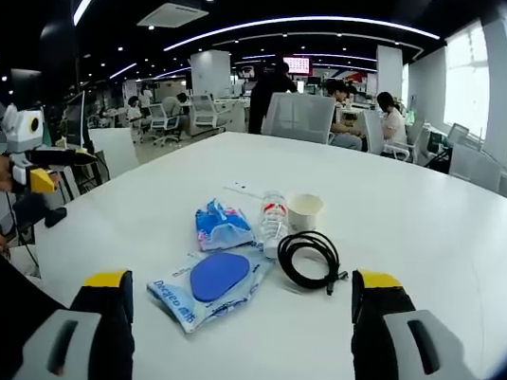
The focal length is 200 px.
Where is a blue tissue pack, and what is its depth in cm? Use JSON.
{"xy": [222, 225], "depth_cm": 36.2}
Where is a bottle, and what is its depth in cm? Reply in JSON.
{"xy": [274, 222], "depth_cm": 38.9}
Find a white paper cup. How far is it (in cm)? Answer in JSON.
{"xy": [306, 208], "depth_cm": 40.3}
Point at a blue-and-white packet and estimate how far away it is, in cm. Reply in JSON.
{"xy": [171, 288], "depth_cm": 29.1}
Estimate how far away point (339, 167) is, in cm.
71.4
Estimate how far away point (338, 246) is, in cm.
35.9
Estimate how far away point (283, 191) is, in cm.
57.1
